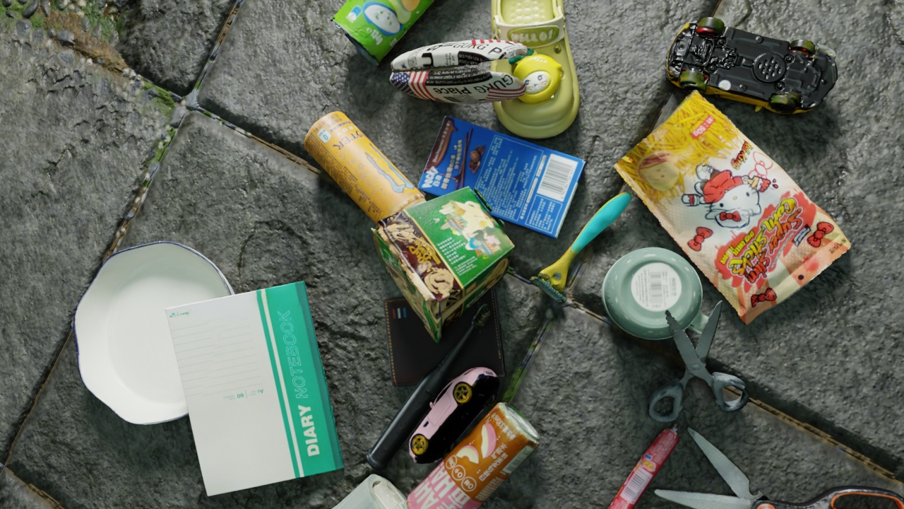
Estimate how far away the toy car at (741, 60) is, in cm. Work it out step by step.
Opposite edges: (670, 47), (834, 86)
Physical size across the line of sight ≈ 16.4 cm
Size in the image = √((834 − 670)² + (86 − 47)²) = 169 px
Focal length ≈ 650 px
Distance = focal length × physical size ÷ size in the image = 650 × 16.4 ÷ 169 = 63.1 cm
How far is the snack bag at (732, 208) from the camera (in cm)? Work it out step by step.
Opposite edges: (663, 122), (803, 286)
Physical size across the line of sight ≈ 20.8 cm
Size in the image = √((803 − 663)² + (286 − 122)²) = 216 px
Distance = focal length × physical size ÷ size in the image = 650 × 20.8 ÷ 216 = 62.6 cm
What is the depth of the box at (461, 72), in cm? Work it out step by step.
Opposite edges: (389, 81), (523, 82)
Physical size across the line of sight ≈ 13.5 cm
Size in the image = √((523 − 389)² + (82 − 81)²) = 134 px
Distance = focal length × physical size ÷ size in the image = 650 × 13.5 ÷ 134 = 65.5 cm
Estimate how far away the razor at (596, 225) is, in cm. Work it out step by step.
Opposite edges: (631, 195), (540, 288)
Physical size across the line of sight ≈ 13.3 cm
Size in the image = √((631 − 540)² + (288 − 195)²) = 130 px
Distance = focal length × physical size ÷ size in the image = 650 × 13.3 ÷ 130 = 66.5 cm
